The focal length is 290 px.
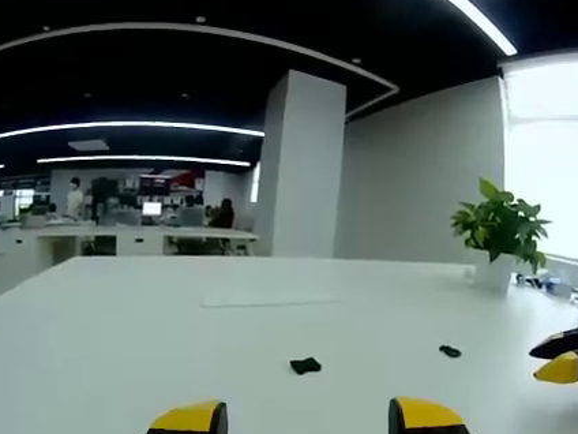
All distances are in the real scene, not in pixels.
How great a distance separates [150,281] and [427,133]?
299.4 cm

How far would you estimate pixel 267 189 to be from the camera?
3013mm

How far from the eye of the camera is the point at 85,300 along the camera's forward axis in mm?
391

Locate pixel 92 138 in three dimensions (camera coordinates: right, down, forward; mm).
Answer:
(-3620, -1637, 4359)

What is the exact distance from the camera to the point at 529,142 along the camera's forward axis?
5.819ft

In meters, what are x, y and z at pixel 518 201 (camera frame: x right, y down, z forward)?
(0.779, -0.096, 0.767)

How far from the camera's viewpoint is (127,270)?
645mm

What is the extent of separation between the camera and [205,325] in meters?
0.360

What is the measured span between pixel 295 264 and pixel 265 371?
695 millimetres

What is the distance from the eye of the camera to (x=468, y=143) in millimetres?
2284

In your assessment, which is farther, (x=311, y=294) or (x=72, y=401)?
(x=311, y=294)

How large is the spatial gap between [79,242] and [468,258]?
369.6 centimetres

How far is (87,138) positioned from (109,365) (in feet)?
18.714

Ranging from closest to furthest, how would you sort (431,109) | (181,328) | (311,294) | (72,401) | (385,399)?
1. (72,401)
2. (385,399)
3. (181,328)
4. (311,294)
5. (431,109)

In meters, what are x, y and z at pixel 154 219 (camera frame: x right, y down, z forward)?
(-2.011, -0.034, 4.037)

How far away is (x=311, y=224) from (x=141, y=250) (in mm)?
1659

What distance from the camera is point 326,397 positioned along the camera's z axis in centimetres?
21.2

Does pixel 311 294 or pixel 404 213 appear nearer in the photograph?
pixel 311 294

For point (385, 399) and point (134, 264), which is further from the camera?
point (134, 264)

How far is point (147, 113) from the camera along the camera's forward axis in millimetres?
4020

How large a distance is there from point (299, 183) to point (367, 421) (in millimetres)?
2750

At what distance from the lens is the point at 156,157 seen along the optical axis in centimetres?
499.3

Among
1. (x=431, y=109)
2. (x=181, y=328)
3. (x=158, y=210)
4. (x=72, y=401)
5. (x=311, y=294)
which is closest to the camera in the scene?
(x=72, y=401)
